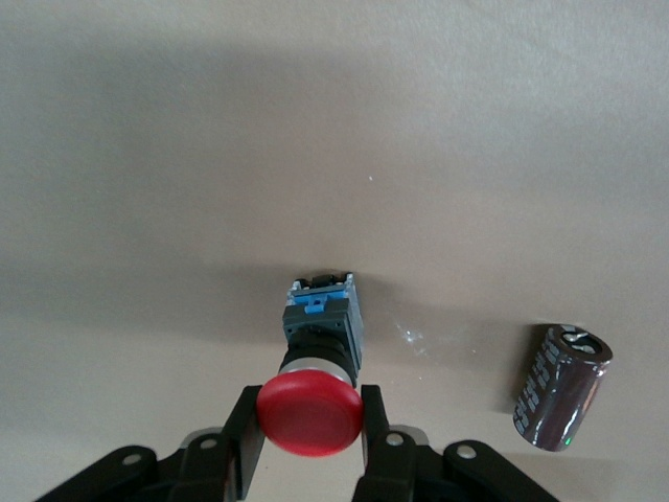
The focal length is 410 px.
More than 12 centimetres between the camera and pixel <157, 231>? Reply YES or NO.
YES

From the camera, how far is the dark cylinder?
Around 19.7 centimetres

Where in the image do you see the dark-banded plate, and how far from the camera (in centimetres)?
This photo doesn't show any dark-banded plate.

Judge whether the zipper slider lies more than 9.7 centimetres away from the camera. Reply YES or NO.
I can't answer that: there isn't a zipper slider in the photo.

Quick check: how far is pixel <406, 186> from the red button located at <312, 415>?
Around 10.4 centimetres

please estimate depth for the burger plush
I can't see the burger plush here.

